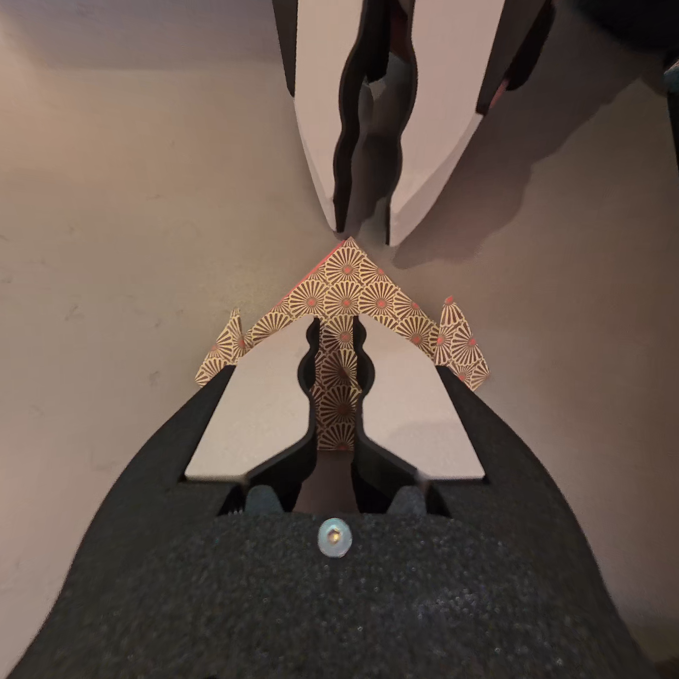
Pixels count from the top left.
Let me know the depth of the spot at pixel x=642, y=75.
0.168 meters

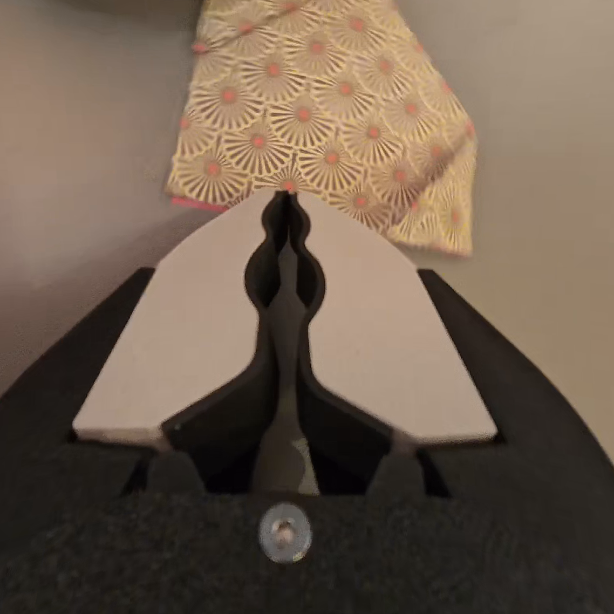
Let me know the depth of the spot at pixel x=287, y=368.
0.146 meters

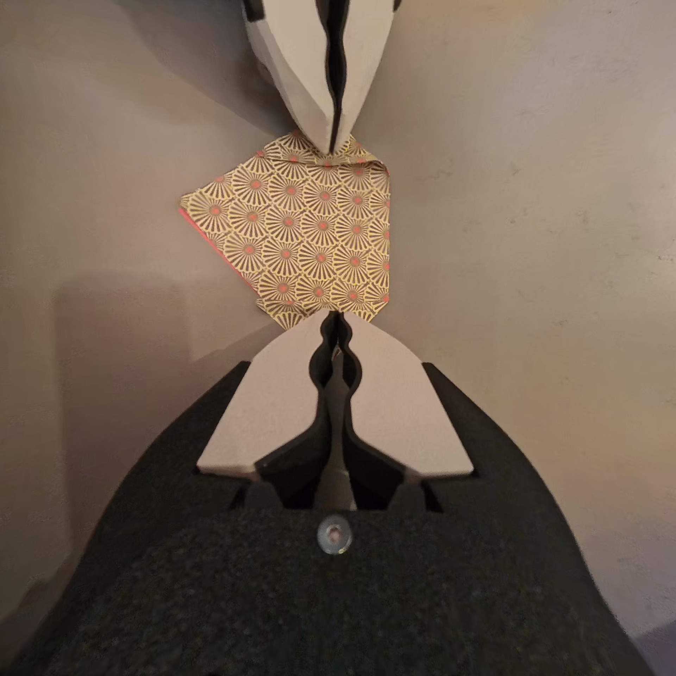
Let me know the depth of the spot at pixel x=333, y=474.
0.136 meters

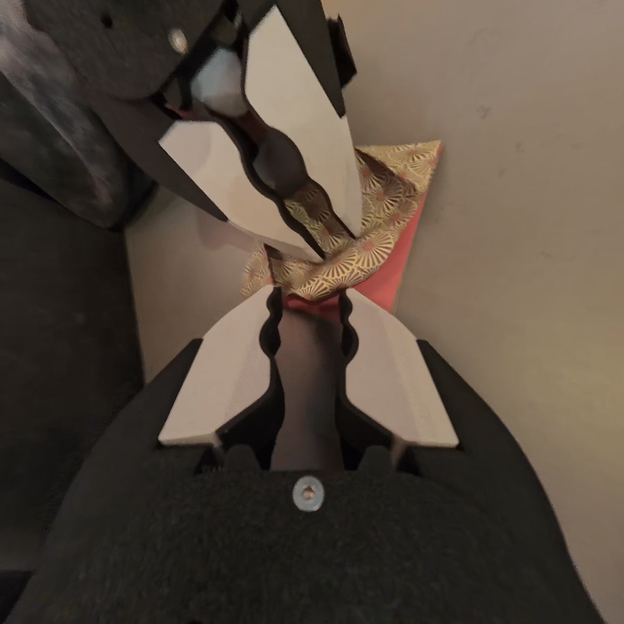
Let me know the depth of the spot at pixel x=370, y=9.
0.171 meters

